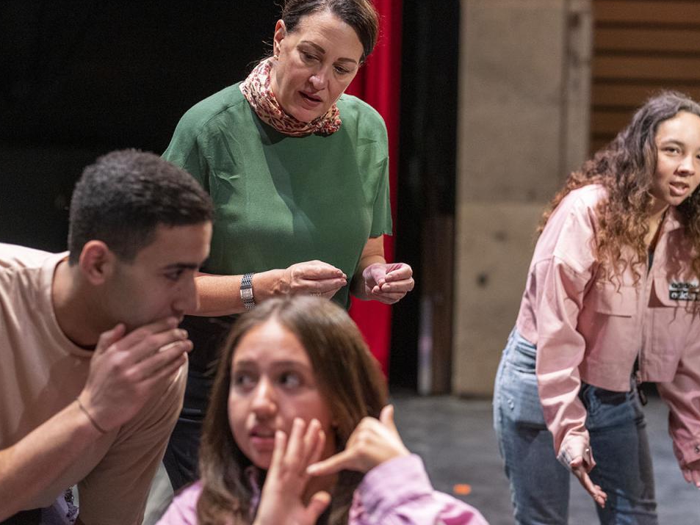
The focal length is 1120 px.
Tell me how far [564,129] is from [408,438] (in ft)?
6.72

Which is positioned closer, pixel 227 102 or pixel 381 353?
pixel 227 102

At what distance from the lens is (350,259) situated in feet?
7.86

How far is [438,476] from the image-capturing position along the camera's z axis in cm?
465

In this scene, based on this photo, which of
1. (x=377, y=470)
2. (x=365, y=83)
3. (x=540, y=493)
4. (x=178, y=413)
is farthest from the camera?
(x=365, y=83)

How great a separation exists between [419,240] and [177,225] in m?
4.81

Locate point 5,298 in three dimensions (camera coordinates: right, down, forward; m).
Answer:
(-0.56, 0.06, 1.82)

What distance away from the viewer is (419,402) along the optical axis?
20.5 feet

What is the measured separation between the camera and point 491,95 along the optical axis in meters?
6.24

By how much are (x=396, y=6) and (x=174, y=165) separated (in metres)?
4.55

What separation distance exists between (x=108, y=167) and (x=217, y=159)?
58 centimetres

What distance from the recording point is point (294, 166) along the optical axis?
2.34 meters

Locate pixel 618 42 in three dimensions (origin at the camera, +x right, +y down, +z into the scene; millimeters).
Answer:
(1817, -1484, 7553)

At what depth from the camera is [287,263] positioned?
2334 mm

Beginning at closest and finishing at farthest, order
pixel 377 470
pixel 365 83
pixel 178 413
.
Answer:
pixel 377 470, pixel 178 413, pixel 365 83

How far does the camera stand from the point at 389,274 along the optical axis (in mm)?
2253

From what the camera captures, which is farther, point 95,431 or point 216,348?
point 216,348

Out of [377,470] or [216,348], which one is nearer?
[377,470]

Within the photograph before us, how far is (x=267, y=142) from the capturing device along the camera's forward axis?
7.67ft

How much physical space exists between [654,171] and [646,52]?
5.35m

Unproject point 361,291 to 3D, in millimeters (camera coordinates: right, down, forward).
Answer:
(25, 63, 2426)

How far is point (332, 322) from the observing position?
67.2 inches

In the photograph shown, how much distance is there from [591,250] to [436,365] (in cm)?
397
